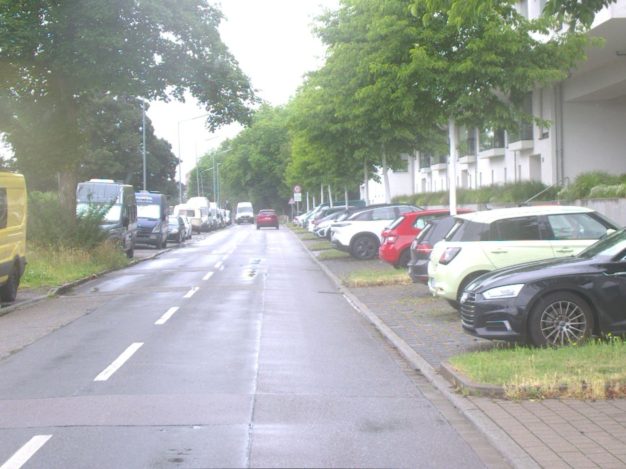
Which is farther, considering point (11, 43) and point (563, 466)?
point (11, 43)

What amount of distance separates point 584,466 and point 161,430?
3057mm

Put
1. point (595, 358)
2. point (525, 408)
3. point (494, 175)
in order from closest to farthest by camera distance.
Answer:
point (525, 408) → point (595, 358) → point (494, 175)

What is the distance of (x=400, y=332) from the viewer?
18.0 metres

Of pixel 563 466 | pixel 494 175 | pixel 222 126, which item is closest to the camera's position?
pixel 563 466

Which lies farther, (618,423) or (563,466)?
(618,423)

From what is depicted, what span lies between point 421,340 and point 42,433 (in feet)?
25.5

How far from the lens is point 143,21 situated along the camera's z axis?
3817 centimetres

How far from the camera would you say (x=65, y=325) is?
762 inches

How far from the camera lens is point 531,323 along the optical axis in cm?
1373

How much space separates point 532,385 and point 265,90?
27593 mm

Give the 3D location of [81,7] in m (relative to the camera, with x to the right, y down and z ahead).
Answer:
(-6.14, -5.99, 35.47)

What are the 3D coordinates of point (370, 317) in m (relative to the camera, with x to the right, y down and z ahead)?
(0.89, 1.28, 20.75)

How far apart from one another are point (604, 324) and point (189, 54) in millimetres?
27651

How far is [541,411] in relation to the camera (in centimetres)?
1047

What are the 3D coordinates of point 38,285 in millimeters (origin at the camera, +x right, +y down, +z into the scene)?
(-6026, 1122, 29399)

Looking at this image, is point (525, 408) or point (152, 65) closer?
point (525, 408)

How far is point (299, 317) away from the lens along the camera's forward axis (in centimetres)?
1986

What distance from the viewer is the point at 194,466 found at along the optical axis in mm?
8210

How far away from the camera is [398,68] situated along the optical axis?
92.1ft

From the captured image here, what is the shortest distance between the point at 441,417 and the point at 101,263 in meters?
27.7

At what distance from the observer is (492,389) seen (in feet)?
36.6

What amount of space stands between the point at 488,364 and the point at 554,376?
1.08 meters
